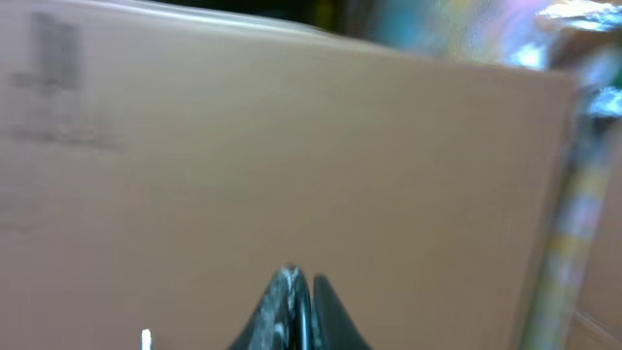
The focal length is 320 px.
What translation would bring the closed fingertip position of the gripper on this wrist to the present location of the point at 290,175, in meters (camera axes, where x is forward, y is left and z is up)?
(0.265, 0.020, 0.033)

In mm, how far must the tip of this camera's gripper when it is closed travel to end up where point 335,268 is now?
305

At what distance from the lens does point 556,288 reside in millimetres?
444

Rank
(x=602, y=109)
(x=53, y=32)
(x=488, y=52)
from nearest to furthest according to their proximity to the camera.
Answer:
1. (x=53, y=32)
2. (x=602, y=109)
3. (x=488, y=52)

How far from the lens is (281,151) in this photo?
0.354 metres

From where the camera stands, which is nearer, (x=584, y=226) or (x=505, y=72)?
(x=505, y=72)

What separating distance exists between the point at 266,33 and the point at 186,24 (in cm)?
8.3

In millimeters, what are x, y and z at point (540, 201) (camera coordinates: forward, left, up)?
(404, -301, -37)

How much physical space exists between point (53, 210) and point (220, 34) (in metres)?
0.263

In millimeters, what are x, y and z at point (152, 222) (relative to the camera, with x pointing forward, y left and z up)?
(354, 176, -55)

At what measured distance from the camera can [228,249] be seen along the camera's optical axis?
368 mm

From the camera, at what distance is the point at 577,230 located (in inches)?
16.86

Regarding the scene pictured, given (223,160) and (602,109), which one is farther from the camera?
(602,109)

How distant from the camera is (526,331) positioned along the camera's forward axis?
44.9 centimetres

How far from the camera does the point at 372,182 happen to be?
0.371 metres

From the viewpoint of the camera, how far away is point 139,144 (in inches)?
13.35

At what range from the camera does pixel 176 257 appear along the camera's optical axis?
1.193 feet

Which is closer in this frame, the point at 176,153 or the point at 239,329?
the point at 176,153

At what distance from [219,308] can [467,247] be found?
1.054ft

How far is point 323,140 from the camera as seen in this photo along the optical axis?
35.6cm

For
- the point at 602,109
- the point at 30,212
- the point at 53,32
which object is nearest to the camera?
the point at 53,32

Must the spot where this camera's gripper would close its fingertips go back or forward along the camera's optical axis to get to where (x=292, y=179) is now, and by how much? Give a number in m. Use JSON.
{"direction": "forward", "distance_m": 0.266}

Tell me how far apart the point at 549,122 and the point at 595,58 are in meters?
0.148

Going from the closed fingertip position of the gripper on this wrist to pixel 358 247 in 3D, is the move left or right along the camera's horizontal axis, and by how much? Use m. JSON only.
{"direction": "right", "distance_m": 0.061}

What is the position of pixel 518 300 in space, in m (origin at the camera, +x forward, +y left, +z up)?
(0.431, -0.290, -0.176)

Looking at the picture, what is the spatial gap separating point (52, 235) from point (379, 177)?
0.372m

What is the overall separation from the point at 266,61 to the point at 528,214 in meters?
0.379
